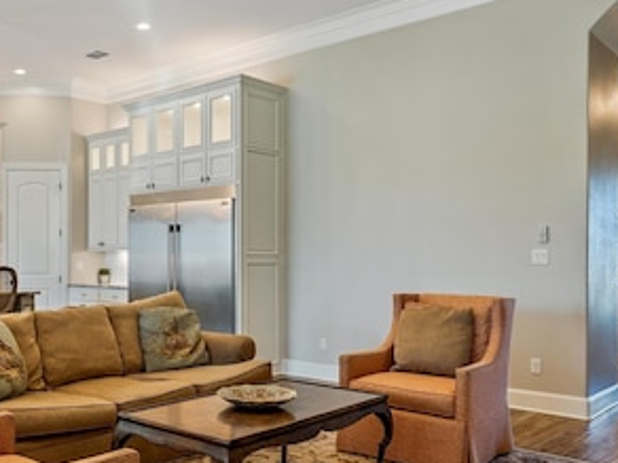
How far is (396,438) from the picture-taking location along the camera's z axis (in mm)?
3760

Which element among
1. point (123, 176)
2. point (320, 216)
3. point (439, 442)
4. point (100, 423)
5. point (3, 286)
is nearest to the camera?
point (100, 423)

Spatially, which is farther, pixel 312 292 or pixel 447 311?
pixel 312 292

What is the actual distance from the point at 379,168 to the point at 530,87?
130 centimetres

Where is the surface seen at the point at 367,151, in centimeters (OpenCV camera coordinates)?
(47, -69, 615)

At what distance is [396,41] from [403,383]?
3.25 m

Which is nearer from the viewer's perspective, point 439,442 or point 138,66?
point 439,442

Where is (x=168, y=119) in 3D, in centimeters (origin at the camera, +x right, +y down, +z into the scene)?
(-142, -112, 672)

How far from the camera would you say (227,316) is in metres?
6.10

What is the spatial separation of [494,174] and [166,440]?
147 inches

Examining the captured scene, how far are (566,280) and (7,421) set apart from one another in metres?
4.05

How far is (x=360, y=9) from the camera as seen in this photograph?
6053 mm

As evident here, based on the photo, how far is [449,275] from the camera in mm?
5668

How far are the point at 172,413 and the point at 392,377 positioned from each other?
1608 millimetres

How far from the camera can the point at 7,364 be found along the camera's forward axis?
121 inches

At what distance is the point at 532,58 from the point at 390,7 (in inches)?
49.7

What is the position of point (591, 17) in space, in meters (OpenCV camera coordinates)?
(1.88, -1.45, 5.17)

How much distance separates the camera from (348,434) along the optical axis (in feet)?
12.8

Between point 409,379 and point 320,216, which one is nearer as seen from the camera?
point 409,379

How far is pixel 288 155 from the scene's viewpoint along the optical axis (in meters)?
6.60

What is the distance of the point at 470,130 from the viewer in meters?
5.63

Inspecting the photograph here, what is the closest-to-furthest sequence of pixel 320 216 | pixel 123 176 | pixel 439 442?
pixel 439 442 < pixel 320 216 < pixel 123 176

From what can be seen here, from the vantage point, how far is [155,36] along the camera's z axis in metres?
6.48
